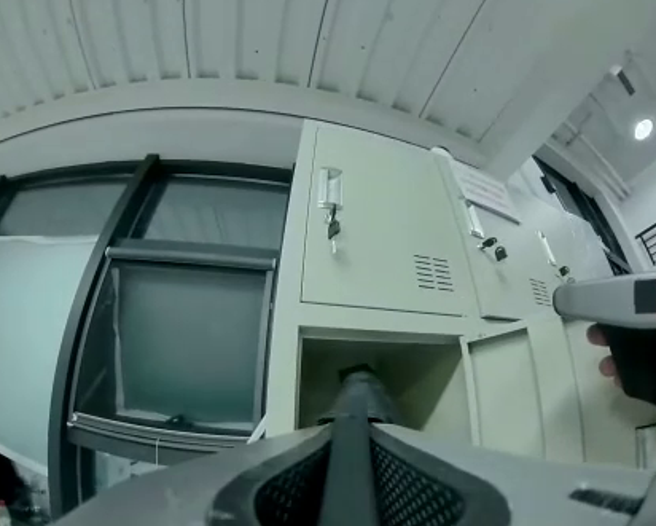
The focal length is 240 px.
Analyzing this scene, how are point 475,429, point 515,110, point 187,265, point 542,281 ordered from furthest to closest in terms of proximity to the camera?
point 515,110
point 187,265
point 542,281
point 475,429

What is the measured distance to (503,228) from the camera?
0.479m

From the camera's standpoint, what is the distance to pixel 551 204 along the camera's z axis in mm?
1684

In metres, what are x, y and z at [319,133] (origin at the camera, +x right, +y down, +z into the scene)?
(-0.021, -0.280, 0.504)

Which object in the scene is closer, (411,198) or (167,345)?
(411,198)

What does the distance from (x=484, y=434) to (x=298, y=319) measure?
11.79 inches

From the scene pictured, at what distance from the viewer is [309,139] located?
484 mm

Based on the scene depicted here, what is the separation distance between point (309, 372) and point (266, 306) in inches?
20.27

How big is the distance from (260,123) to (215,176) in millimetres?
463

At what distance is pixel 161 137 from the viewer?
1274 millimetres

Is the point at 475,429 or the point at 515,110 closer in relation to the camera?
the point at 475,429

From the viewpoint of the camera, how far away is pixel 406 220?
41.4 cm

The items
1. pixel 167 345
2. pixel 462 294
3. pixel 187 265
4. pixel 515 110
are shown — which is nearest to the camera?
pixel 462 294

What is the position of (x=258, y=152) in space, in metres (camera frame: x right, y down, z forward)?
(-0.416, -0.675, 1.418)

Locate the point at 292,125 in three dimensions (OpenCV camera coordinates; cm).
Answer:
(-20.1, -76.6, 128.4)

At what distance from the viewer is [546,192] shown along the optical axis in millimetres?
1796

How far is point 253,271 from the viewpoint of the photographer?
114.0 centimetres

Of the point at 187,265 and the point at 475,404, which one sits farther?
the point at 187,265

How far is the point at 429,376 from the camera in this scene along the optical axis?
403 millimetres

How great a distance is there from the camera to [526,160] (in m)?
1.329

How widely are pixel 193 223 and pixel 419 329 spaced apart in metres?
1.410

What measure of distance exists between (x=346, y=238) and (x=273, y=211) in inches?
47.43

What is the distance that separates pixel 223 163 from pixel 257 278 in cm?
83.2
